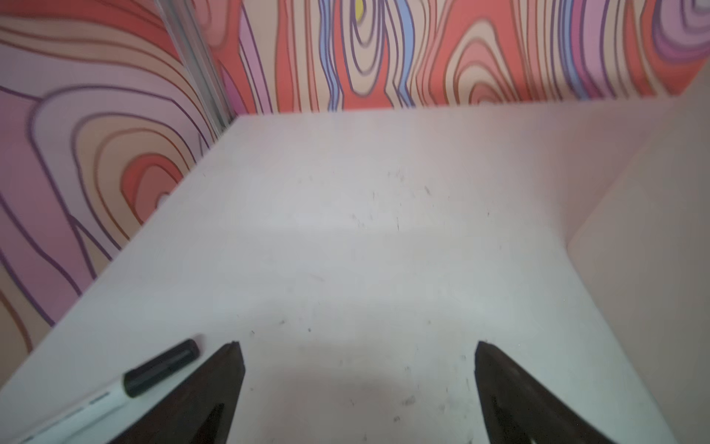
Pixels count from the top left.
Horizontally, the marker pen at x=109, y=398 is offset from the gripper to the left.
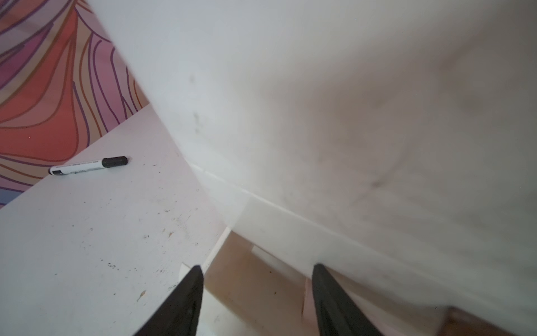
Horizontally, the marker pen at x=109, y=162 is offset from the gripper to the left.
